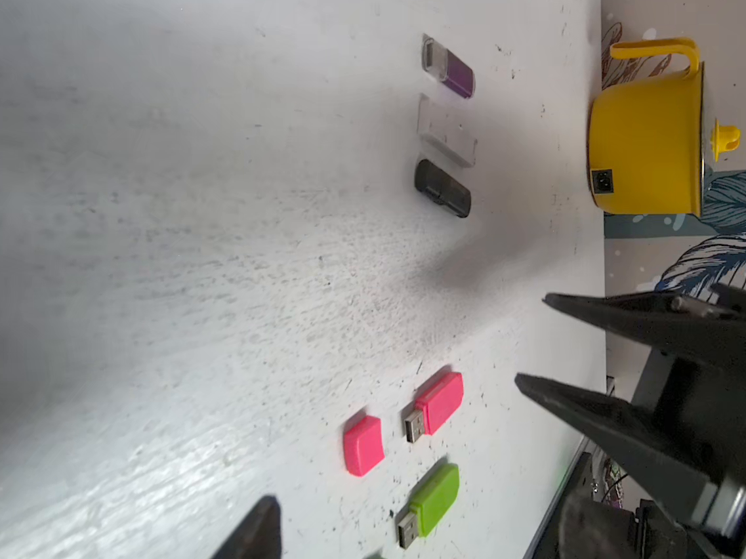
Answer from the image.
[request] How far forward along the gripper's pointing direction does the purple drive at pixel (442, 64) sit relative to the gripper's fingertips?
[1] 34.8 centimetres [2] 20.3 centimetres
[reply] [2] 20.3 centimetres
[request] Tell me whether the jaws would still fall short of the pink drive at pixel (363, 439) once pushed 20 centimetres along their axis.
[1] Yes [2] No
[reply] [2] No
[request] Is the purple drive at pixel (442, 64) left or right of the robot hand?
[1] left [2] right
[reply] [2] right
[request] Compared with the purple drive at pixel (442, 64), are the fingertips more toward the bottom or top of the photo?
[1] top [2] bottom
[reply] [2] bottom
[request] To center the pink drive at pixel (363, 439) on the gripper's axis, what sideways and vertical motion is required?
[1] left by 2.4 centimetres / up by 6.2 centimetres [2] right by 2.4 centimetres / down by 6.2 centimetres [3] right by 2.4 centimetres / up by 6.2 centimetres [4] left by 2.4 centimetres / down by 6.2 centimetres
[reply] [4] left by 2.4 centimetres / down by 6.2 centimetres
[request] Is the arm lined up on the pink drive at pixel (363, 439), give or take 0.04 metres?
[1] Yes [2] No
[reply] [2] No
